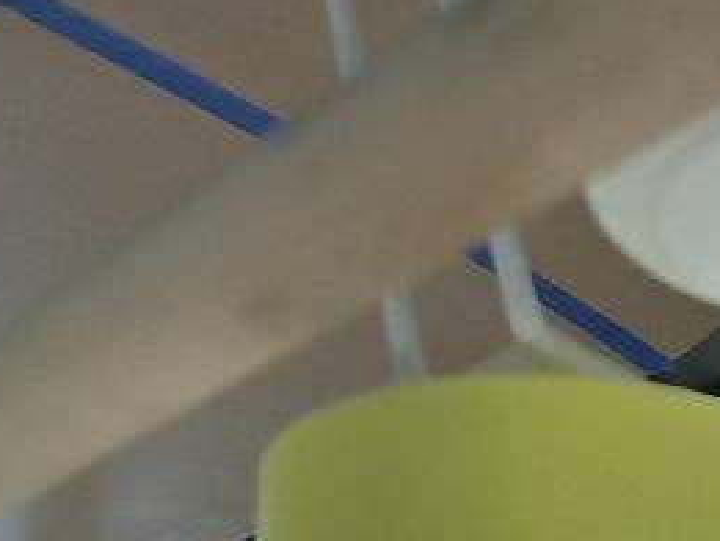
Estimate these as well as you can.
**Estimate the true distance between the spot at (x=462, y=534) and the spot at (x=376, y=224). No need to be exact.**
0.04 m

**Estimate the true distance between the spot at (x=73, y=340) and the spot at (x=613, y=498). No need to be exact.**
0.05 m

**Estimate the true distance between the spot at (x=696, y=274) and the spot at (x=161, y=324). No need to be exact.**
0.06 m

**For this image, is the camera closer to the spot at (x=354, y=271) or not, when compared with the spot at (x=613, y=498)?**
Yes

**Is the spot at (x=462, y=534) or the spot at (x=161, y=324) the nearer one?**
The spot at (x=161, y=324)

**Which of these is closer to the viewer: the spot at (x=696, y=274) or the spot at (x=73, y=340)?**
The spot at (x=73, y=340)

